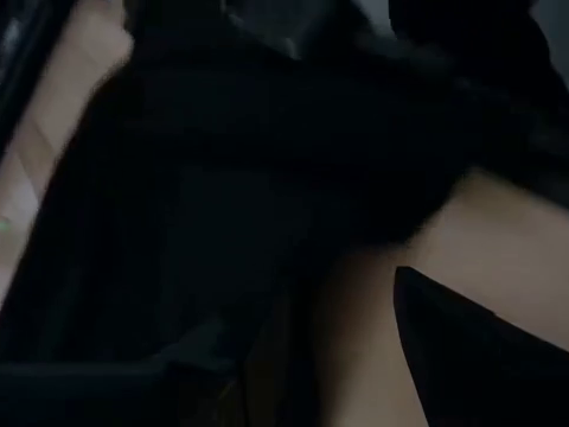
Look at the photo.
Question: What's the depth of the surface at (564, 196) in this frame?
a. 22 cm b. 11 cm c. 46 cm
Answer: b

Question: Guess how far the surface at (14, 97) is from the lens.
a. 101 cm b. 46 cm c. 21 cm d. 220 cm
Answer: b

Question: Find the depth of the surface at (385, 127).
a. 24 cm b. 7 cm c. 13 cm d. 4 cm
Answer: c

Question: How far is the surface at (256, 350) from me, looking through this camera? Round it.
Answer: 6 cm

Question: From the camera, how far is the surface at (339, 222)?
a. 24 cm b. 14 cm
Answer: b

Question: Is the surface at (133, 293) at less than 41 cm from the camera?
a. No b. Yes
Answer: b

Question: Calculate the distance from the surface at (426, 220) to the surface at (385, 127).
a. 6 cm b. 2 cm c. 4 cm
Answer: c

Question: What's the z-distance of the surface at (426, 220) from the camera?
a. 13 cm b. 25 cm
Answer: a

